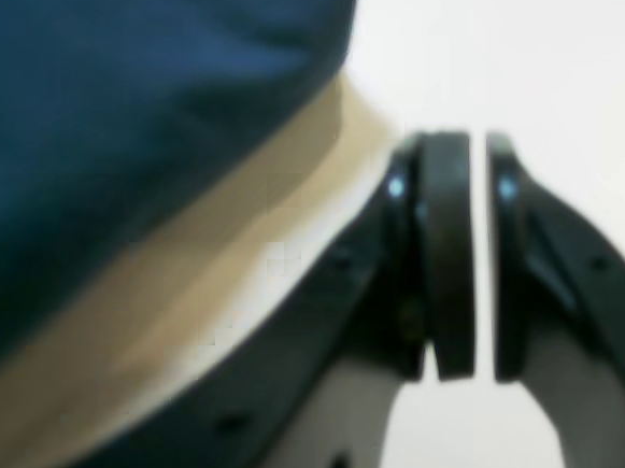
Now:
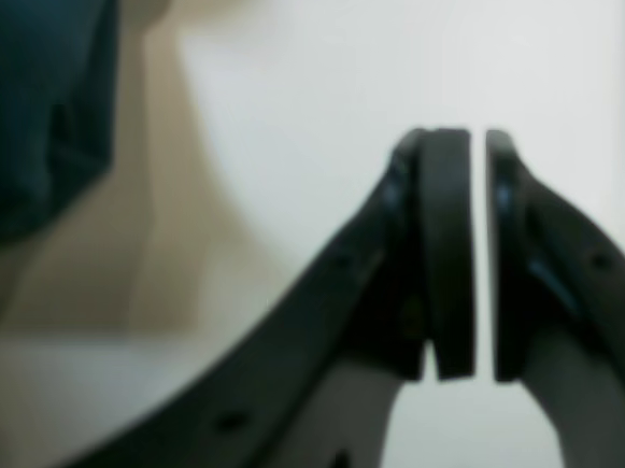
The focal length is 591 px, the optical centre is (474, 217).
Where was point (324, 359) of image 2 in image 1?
on the gripper
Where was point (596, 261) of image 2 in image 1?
on the gripper
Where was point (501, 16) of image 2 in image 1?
out of view
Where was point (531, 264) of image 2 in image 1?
on the gripper
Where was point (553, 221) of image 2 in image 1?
on the gripper
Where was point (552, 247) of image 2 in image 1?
on the gripper
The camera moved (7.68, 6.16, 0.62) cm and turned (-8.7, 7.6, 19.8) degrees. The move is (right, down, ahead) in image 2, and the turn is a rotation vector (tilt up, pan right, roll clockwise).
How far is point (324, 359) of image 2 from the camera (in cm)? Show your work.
Match in image 1: it moves with the camera, so can't triangulate
Depth ≈ 6.7 cm
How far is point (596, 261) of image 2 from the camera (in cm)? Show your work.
Match in image 1: it moves with the camera, so can't triangulate
Depth ≈ 8.4 cm
